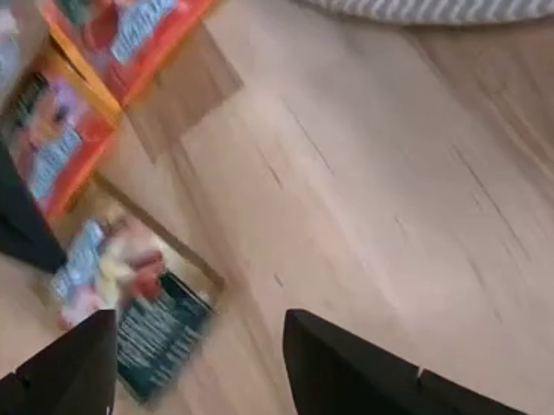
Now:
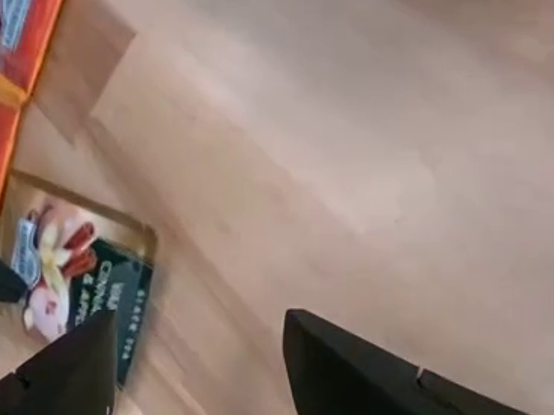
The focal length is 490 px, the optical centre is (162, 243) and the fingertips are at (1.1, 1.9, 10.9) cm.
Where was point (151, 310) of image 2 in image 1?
[196, 348]
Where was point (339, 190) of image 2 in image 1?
[391, 276]
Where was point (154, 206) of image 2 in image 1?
[220, 247]
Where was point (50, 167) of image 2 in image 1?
[130, 181]
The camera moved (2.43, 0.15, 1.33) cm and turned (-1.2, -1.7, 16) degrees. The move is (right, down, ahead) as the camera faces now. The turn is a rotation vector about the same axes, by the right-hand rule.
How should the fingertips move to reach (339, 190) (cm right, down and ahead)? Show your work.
Match in image 1: (391, 276)
Lens distortion: small
Without the rotation = (391, 276) rotated by (1.2, 1.7, -16) degrees = (408, 199)
Disparity in x = 408 - 339 = 69 px
Pixels from centre = 408 - 162 = 246 px
Depth = (focal length * move right - pixels from centre * move ahead) / disparity = (490 * 2.43 - 246 * 1.33) / 69 = (1190.7 - 327.18) / 69 = 863.52 / 69 = 12.5 cm
Right of the camera = (x - centre x) * depth / focal length = (339 - 162) * 12.5 / 490 = 4.5 cm
Down from the camera = (y - centre y) * depth / focal length = (190 - 243) * 12.5 / 490 = -1.4 cm
Offset = (right, down, depth) - fingertips = (4.5, -1.4, 12.5) - (1.1, 1.9, 10.9) = (3.4, -3.3, 1.6) cm
Would the fingertips close on that exact spot? no
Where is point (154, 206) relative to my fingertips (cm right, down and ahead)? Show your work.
Match in image 1: (220, 247)
Lens distortion: small
Without the rotation = (220, 247) rotated by (1.2, 1.7, -16) degrees = (232, 219)
Disparity in x = 232 - 154 = 78 px
Pixels from centre = 232 - 162 = 70 px
Depth = (focal length * move right - pixels from centre * move ahead) / disparity = (490 * 2.43 - 70 * 1.33) / 78 = (1190.7 - 93.1) / 78 = 1097.6 / 78 = 14.1 cm
Right of the camera = (x - centre x) * depth / focal length = (154 - 162) * 14.1 / 490 = -0.2 cm
Down from the camera = (y - centre y) * depth / focal length = (206 - 243) * 14.1 / 490 = -1.1 cm
Offset = (right, down, depth) - fingertips = (-0.2, -1.1, 14.1) - (1.1, 1.9, 10.9) = (-1.3, -3.0, 3.2) cm
Would the fingertips close on that exact spot? no
